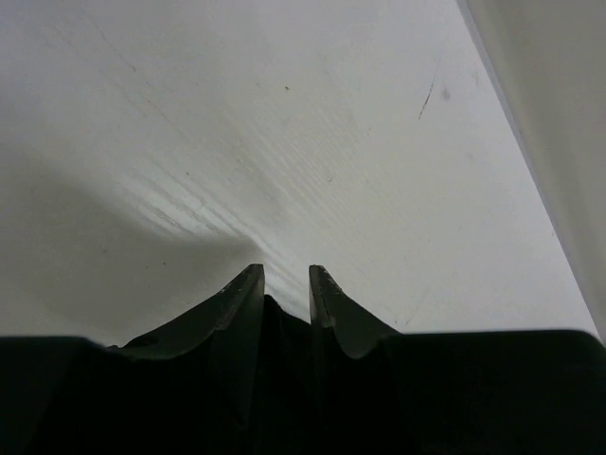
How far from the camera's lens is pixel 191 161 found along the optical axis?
144 millimetres

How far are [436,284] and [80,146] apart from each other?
220 millimetres

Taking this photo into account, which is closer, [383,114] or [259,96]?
[259,96]

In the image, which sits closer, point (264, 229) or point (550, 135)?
point (264, 229)

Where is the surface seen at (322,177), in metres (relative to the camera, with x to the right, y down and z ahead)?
(0.013, -0.027, 0.183)

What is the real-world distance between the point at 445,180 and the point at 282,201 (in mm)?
128

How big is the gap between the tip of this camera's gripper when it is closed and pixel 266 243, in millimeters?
24

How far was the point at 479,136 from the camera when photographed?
25.8 cm

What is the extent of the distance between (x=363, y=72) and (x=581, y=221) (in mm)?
326

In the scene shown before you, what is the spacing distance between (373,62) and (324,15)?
37 mm

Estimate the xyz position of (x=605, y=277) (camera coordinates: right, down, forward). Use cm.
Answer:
(36.8, 5.3, 43.4)

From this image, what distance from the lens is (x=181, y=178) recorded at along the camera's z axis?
0.469ft

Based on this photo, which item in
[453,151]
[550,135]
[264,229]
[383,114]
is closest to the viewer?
[264,229]

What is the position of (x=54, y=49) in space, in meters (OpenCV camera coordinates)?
(-0.076, -0.058, 0.115)

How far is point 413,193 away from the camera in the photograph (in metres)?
0.23

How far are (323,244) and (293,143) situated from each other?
5.2 cm

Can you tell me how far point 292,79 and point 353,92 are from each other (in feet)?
0.12

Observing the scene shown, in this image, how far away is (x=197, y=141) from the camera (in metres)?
0.14

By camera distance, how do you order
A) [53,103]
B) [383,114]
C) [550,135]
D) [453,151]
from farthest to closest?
[550,135] > [453,151] > [383,114] > [53,103]

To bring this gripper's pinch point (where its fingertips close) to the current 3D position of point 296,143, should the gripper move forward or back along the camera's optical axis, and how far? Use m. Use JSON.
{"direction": "forward", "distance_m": 0.022}

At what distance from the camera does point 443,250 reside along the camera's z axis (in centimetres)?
25.1

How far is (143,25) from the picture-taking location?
0.13 meters

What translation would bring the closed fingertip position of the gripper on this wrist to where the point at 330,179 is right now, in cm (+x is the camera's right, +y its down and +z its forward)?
(2.2, -4.3, 3.7)

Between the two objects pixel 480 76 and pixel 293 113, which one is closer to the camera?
pixel 293 113

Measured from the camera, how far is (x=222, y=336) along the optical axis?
78mm

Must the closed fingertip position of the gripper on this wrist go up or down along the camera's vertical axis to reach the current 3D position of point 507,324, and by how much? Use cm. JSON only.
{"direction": "down", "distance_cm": 6.4}

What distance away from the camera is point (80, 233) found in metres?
0.13
